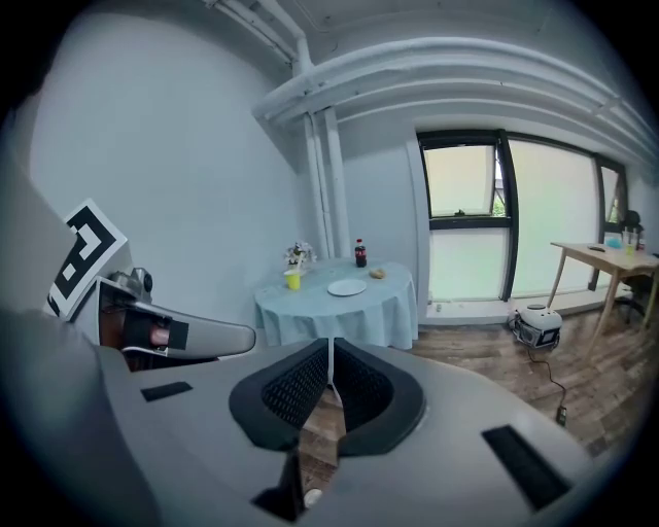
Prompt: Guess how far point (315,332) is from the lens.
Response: ~45.8 centimetres

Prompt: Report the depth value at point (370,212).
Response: ~124.4 centimetres

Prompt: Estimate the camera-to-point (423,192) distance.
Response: ~103.8 centimetres

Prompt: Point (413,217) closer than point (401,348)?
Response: no

